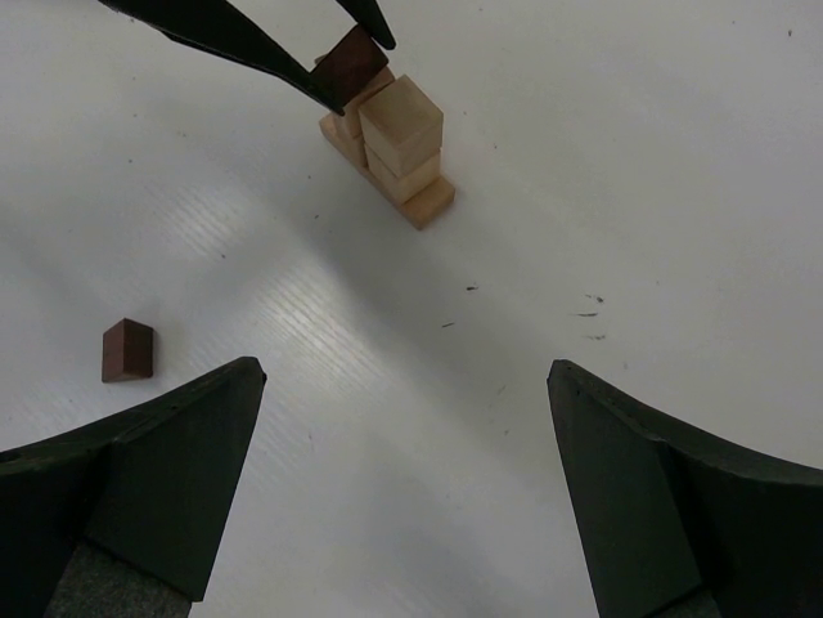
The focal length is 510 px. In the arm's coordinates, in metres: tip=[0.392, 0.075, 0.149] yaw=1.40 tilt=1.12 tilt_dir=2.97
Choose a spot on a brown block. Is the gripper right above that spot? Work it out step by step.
Brown block: pixel (130, 340)
Spot straight below the gripper: (412, 401)
Offset right in the image: about -0.153 m
Offset up in the image: about 0.030 m
Image right, in the arm's axes = (cos(yaw), sin(yaw)) = (cos(1.40), sin(1.40)) = (0.170, 0.985)
Image up, in the arm's axes = (-sin(yaw), cos(yaw)) = (-0.985, 0.170)
Move = offset right * image right + offset up * image up = -0.153 * (0.170, 0.985) + 0.030 * (-0.985, 0.170) = (-0.056, -0.146) m
New position = tip + move = (0.392, 0.075) + (-0.056, -0.146) = (0.336, -0.071) m
Distance to move = sqrt((-0.056)^2 + (-0.146)^2) = 0.156 m
Lined up (within 0.02 m)? 0.156 >= 0.02, so no
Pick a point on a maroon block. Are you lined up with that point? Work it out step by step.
Maroon block: pixel (355, 61)
Spot straight below the gripper: (412, 401)
Offset right in the image: about -0.025 m
Offset up in the image: about 0.138 m
Image right, in the arm's axes = (cos(yaw), sin(yaw)) = (cos(1.40), sin(1.40)) = (0.170, 0.985)
Image up, in the arm's axes = (-sin(yaw), cos(yaw)) = (-0.985, 0.170)
Move = offset right * image right + offset up * image up = -0.025 * (0.170, 0.985) + 0.138 * (-0.985, 0.170) = (-0.140, -0.001) m
New position = tip + move = (0.392, 0.075) + (-0.140, -0.001) = (0.252, 0.074) m
Distance to move = sqrt((-0.140)^2 + (-0.001)^2) = 0.140 m
Lined up (within 0.02 m)? 0.140 >= 0.02, so no
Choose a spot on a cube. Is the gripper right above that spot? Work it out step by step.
Cube: pixel (401, 187)
Spot straight below the gripper: (412, 401)
Offset right in the image: about -0.006 m
Offset up in the image: about 0.110 m
Image right, in the arm's axes = (cos(yaw), sin(yaw)) = (cos(1.40), sin(1.40)) = (0.170, 0.985)
Image up, in the arm's axes = (-sin(yaw), cos(yaw)) = (-0.985, 0.170)
Move = offset right * image right + offset up * image up = -0.006 * (0.170, 0.985) + 0.110 * (-0.985, 0.170) = (-0.109, 0.013) m
New position = tip + move = (0.392, 0.075) + (-0.109, 0.013) = (0.283, 0.088) m
Distance to move = sqrt((-0.109)^2 + 0.013^2) = 0.110 m
Lined up (within 0.02 m)? 0.110 >= 0.02, so no
